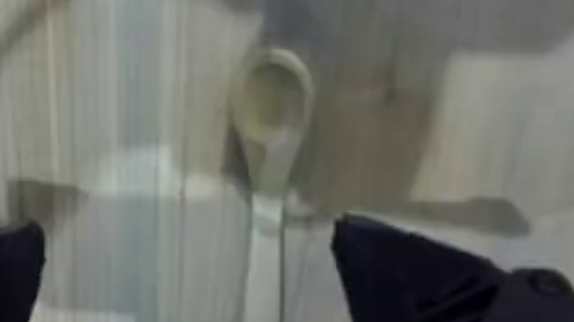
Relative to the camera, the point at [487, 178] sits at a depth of 21.7 cm.
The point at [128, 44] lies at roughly 21.2 cm from the camera.
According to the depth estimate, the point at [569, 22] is 20.1 cm from the camera.
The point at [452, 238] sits 22.4 cm from the camera.
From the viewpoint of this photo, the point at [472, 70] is 20.7 cm away.
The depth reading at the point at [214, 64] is 21.2 cm.
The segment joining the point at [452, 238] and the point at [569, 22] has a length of 7.2 cm.
